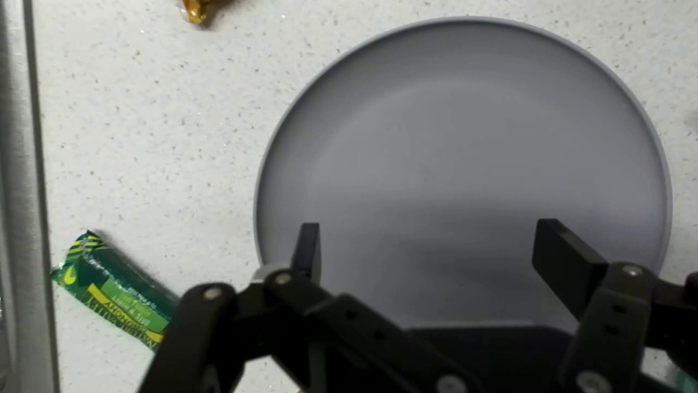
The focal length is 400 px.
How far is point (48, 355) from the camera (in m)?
0.335
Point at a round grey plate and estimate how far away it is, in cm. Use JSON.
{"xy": [466, 131], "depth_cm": 25.6}
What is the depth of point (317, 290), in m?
0.110
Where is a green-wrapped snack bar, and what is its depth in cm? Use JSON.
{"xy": [105, 283], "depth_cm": 28.5}
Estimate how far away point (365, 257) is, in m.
0.284
